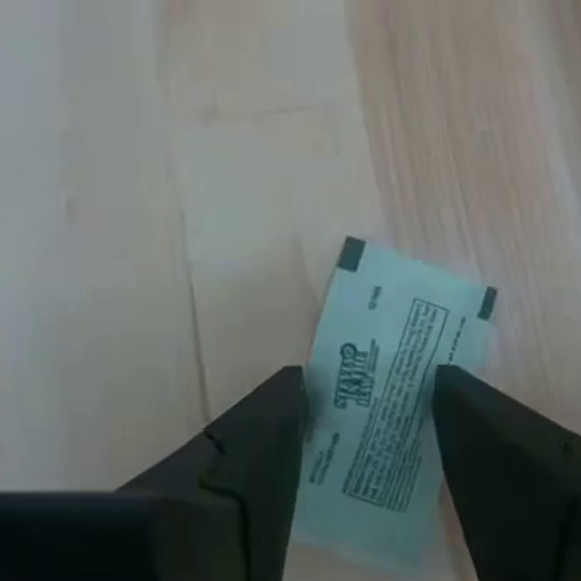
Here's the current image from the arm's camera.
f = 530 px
Prompt: How far from the tips of my gripper is the printed sachet at pixel (386, 399), in cm? Leave out the unit.
Response: 1.6

